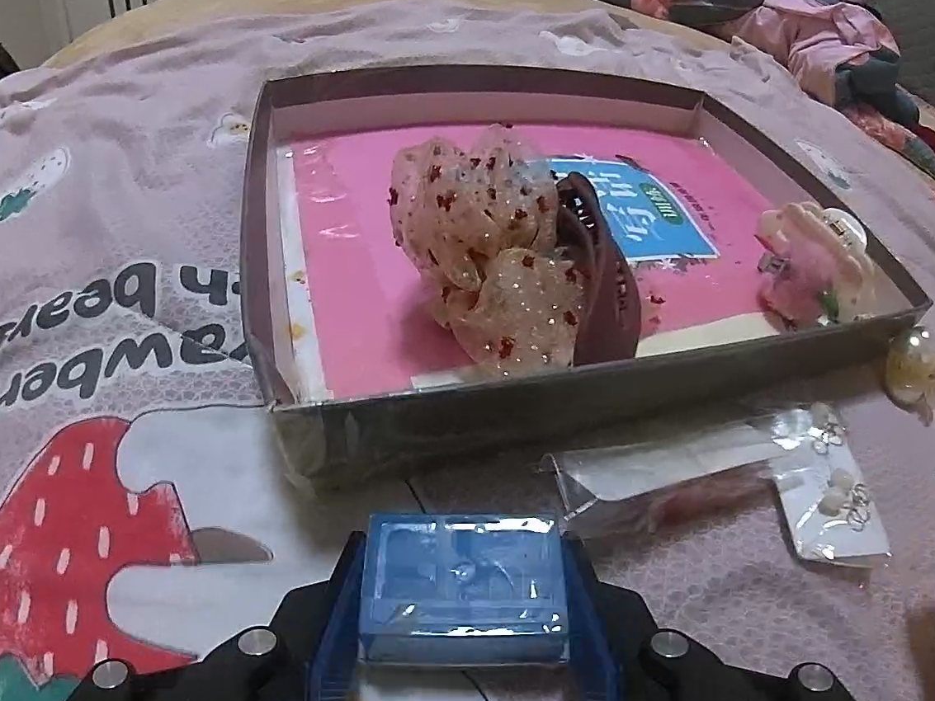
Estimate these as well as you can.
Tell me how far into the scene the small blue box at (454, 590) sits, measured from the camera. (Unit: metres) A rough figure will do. 0.10 m.
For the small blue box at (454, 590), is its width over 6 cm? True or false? False
